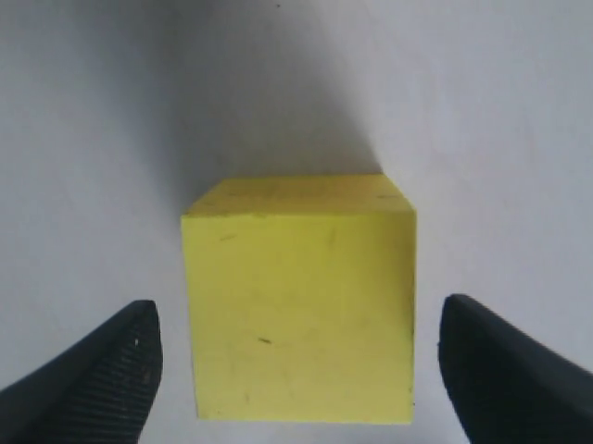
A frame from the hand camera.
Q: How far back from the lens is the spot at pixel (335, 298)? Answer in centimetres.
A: around 12.1 cm
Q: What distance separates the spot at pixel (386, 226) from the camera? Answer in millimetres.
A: around 116 mm
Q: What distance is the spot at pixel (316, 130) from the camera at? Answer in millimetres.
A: around 172 mm
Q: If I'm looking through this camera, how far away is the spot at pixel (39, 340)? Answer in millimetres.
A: around 199 mm
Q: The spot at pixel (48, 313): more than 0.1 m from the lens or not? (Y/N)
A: Y
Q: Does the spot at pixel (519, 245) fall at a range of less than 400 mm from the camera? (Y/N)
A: Y
